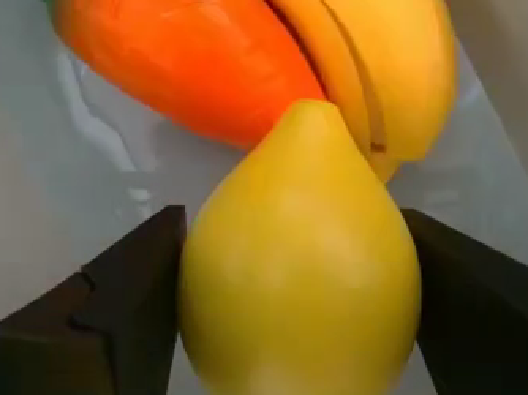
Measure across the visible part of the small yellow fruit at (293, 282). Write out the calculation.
Real span ≈ 4.2 cm
Endpoints: (185, 348), (400, 217)
Apparent span = √((400 - 185)² + (348 - 217)²) = 252 px
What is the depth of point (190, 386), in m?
0.14
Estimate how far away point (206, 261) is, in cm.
8.2
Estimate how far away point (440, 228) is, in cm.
9.5
